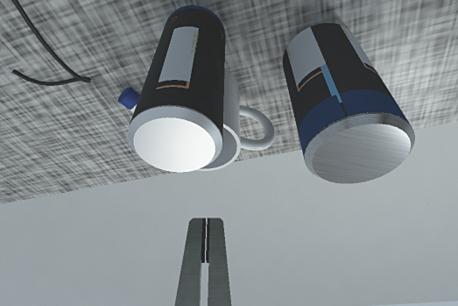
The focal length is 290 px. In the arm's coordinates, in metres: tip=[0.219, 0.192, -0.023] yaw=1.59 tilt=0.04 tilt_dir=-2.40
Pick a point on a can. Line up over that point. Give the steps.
Can: pixel (183, 94)
Going straight down, the gripper lands at: (211, 145)
Error right in the image ≈ -0.015 m
Error up in the image ≈ 0.023 m
Image right, in the arm's axes = (cos(yaw), sin(yaw)) = (cos(1.59), sin(1.59)) = (-0.019, 1.000)
Image up, in the arm's axes = (-sin(yaw), cos(yaw)) = (-1.000, -0.019)
Move = error right × image right + error up × image up = -0.015 × (-0.019, 1.000) + 0.023 × (-1.000, -0.019) = (-0.023, -0.015) m
Target = tip + move = (0.219, 0.192) + (-0.023, -0.015) = (0.196, 0.177) m
Length of the move = √((-0.023)² + (-0.015)²) = 0.027 m
Lined up already (within 0.02 m)? 0.027 ≥ 0.02, so no
